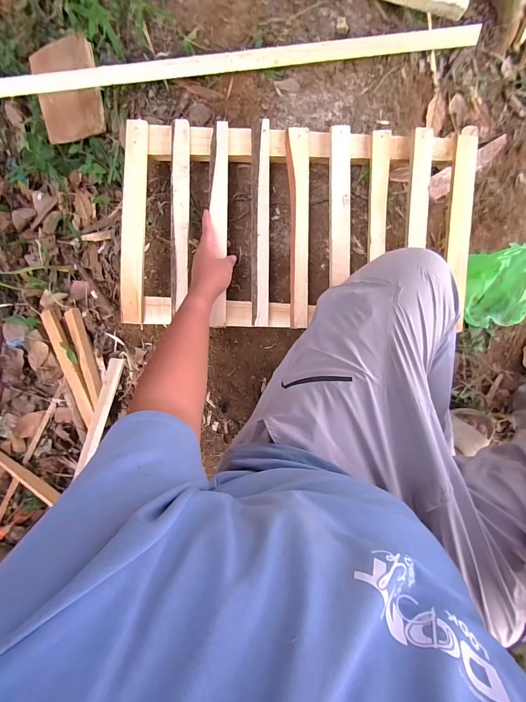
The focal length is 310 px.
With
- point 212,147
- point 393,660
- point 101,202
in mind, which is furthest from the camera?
point 101,202

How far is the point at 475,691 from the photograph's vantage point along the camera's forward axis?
0.206 meters

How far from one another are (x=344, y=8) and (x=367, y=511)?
0.896 m

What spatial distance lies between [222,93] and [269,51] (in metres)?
0.116

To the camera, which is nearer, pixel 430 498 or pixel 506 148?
pixel 430 498

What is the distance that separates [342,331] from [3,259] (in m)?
1.103

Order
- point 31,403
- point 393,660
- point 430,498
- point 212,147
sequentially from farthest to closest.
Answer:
1. point 31,403
2. point 212,147
3. point 430,498
4. point 393,660

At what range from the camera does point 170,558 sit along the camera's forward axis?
18.0 centimetres

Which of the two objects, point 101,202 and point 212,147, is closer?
point 212,147

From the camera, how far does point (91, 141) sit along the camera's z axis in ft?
2.424

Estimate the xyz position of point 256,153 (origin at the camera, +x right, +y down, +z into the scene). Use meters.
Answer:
(-0.014, -0.393, 0.617)

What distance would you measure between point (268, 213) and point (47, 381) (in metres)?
0.794

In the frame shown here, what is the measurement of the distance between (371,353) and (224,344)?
1.131 feet

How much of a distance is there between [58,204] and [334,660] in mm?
1088

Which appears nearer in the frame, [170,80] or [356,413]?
[356,413]

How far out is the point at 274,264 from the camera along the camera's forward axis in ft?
2.168

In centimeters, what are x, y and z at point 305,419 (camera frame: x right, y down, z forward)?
(5.8, 9.5, 43.0)

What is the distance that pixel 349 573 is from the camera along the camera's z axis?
22.5 centimetres

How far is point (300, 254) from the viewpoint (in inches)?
24.94

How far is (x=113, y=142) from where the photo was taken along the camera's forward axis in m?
0.723

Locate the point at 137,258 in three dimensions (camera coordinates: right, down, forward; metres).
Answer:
(-0.251, -0.184, 0.619)

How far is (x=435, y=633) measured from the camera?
0.228 metres

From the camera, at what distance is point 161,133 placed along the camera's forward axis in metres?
0.613
